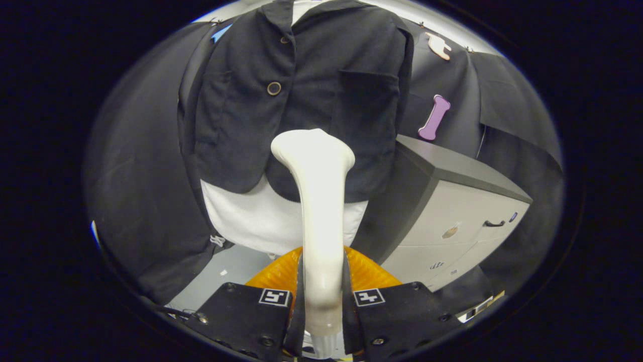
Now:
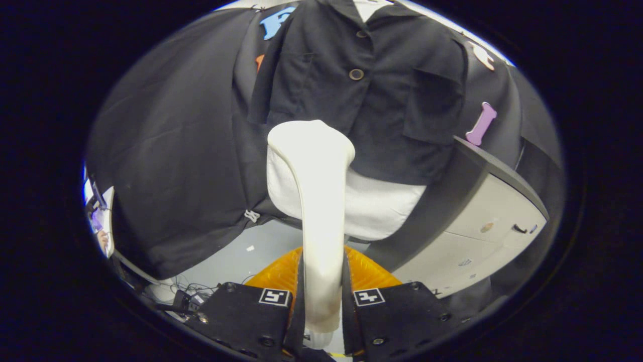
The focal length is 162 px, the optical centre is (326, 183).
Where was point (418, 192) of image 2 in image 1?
[360, 208]
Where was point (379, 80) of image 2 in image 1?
[298, 91]
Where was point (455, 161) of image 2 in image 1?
[400, 168]
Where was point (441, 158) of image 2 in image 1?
[381, 168]
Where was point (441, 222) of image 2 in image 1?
[393, 237]
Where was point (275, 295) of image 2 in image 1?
on the gripper
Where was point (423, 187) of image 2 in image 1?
[364, 202]
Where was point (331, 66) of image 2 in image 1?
[249, 83]
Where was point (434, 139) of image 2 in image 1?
[369, 149]
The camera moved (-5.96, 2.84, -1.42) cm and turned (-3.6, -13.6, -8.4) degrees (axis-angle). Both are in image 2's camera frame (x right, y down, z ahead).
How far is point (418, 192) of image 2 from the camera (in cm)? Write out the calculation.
Same point in image 1: (360, 208)
Lens distortion: too large to triangulate
Depth ≈ 28.7 cm
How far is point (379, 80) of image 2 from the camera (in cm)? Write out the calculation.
Same point in image 1: (298, 91)
Lens distortion: too large to triangulate
Depth ≈ 20.8 cm
